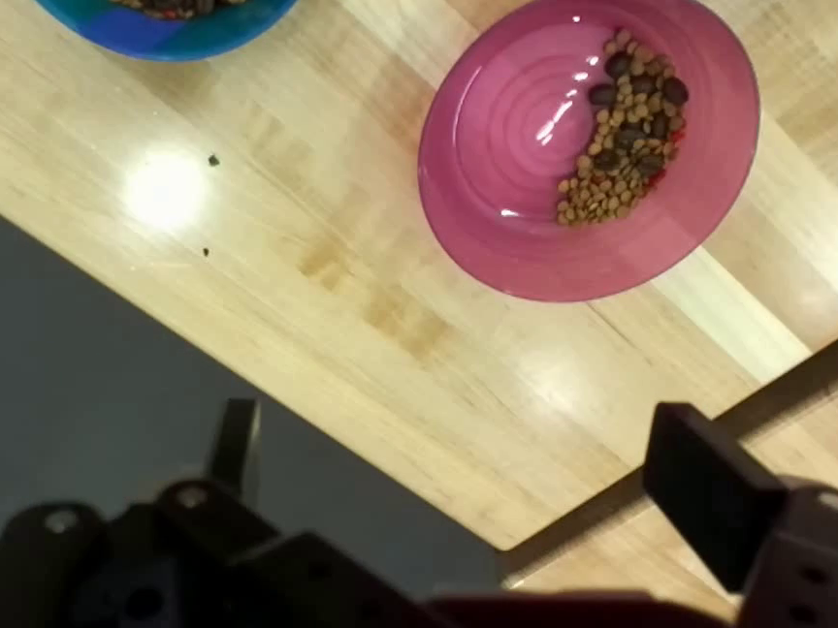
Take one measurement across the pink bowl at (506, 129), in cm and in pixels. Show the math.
True size ≈ 12.7 cm
Opposite edges: (420, 150), (755, 150)
Apparent size = 755 - 420 = 335 px
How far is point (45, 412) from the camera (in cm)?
168.7
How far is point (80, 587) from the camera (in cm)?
9.4
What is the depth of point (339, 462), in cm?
152.1
